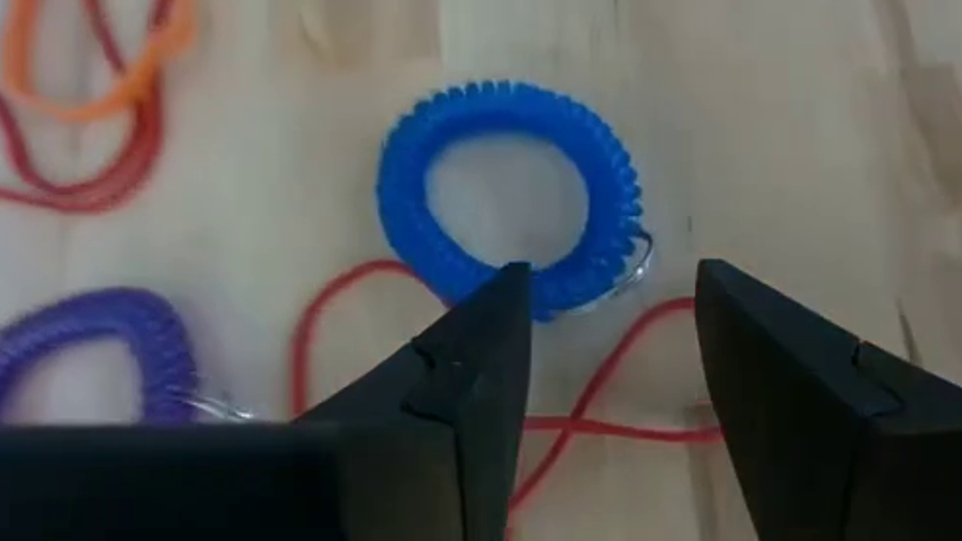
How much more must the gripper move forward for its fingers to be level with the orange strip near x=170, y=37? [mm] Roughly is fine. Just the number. 60
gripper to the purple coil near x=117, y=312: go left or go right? left
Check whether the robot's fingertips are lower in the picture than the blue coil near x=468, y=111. Yes.
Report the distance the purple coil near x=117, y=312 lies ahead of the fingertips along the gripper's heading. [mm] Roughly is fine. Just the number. 16
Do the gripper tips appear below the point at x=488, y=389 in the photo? No.
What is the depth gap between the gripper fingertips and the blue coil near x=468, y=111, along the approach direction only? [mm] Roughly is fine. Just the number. 36
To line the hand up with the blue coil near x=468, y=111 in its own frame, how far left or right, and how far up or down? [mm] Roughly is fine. left: 31 / up: 24
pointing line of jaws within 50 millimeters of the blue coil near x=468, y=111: Yes.
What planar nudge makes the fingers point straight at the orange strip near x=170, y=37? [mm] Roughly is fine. left: 107 / up: 37
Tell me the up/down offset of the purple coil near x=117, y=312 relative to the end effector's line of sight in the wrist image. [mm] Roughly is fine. down: 13
